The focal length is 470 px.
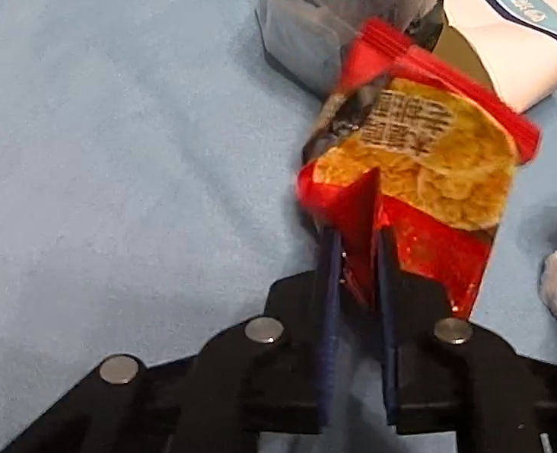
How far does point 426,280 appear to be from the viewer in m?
0.10

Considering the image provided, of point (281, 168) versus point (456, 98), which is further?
point (281, 168)

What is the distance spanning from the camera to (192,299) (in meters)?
0.13

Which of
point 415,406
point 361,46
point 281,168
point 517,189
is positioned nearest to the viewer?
point 415,406

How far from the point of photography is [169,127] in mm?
147

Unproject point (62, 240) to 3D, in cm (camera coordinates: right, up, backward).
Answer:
(-6.1, -0.7, -12.4)

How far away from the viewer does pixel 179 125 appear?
0.485ft

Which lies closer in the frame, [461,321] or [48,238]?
[461,321]

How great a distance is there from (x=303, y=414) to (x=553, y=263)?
0.12 metres

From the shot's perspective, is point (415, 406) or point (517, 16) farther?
point (517, 16)

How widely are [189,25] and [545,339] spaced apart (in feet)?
0.58

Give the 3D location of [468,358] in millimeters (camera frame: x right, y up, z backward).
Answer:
(30, -23, -72)

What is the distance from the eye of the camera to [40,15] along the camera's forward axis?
151 mm

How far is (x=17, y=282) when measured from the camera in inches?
4.56

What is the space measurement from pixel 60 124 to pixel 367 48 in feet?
0.33

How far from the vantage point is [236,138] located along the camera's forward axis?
0.497 feet

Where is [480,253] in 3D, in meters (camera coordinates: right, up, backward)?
(0.052, -0.009, -0.116)

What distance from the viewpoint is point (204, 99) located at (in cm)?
15.4

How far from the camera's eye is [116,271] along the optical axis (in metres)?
0.12

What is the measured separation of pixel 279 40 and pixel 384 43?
4.1 cm

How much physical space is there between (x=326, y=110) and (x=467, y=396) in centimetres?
9.2

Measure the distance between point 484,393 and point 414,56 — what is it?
9.7 centimetres

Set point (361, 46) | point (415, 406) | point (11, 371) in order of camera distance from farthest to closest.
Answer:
point (361, 46) → point (11, 371) → point (415, 406)
